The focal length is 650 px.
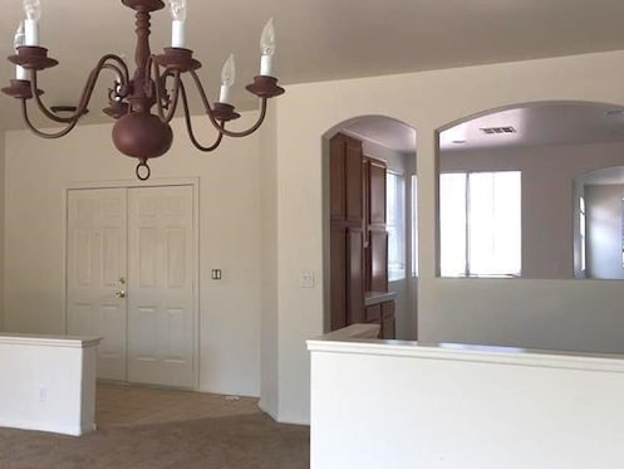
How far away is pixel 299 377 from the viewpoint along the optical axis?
4.80 metres

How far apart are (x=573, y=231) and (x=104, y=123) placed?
5.37 metres

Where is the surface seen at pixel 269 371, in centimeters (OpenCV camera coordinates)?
(-34, 108, 515)

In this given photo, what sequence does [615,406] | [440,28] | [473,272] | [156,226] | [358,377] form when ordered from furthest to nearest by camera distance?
[473,272] → [156,226] → [440,28] → [358,377] → [615,406]

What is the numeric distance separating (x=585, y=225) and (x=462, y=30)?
6.50m

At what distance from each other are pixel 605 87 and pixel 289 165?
221 cm

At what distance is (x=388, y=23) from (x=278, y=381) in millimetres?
2740

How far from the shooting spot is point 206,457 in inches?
161

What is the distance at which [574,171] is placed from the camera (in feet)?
24.9

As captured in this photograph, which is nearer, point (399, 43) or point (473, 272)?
point (399, 43)

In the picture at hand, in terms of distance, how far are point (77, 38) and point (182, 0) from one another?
220 centimetres

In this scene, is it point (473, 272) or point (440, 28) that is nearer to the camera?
point (440, 28)

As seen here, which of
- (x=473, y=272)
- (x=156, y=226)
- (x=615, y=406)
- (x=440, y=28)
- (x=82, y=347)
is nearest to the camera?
(x=615, y=406)

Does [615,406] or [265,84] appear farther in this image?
[615,406]

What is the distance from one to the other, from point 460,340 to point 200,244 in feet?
9.04

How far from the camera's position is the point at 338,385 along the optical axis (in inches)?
115

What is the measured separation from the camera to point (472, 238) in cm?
834

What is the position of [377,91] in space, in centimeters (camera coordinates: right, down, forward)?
(45, -99, 453)

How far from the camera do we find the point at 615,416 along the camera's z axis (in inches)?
93.9

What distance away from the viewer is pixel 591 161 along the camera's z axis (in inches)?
295

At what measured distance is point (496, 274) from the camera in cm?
812

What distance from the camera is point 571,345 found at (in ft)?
13.1

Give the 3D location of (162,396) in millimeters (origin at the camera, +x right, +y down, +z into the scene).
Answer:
(-1336, 1452, 5880)
